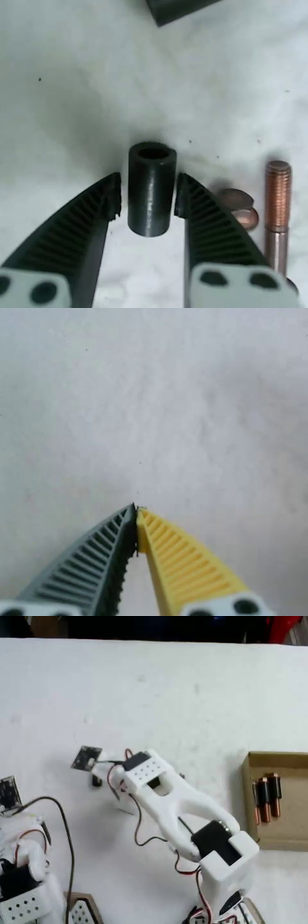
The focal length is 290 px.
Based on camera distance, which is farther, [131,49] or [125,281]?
[125,281]

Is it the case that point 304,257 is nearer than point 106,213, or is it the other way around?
point 106,213

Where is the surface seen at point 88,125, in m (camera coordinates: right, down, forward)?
(-0.031, -0.013, 0.138)

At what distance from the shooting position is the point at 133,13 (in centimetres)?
11.9

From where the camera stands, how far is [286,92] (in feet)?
0.440

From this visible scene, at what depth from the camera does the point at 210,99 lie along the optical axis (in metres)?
0.135

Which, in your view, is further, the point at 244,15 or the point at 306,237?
the point at 306,237

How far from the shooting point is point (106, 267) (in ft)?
0.565

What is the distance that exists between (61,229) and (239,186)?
94 millimetres

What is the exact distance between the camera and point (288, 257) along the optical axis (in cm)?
17.2

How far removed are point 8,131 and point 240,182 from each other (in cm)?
11.9

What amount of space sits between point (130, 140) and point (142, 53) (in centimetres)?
4.1

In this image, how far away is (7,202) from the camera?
0.155m

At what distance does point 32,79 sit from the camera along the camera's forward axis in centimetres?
12.9

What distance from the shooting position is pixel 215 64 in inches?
5.06

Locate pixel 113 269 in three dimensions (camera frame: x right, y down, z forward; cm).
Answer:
(-2.4, 6.9, 17.3)

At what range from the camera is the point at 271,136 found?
0.467ft

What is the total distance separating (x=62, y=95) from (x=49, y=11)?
0.034 m

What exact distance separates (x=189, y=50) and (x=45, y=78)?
0.065 meters

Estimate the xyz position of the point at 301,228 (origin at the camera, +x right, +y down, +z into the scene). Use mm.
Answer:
(82, 41, 164)

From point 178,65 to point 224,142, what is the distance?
0.043m
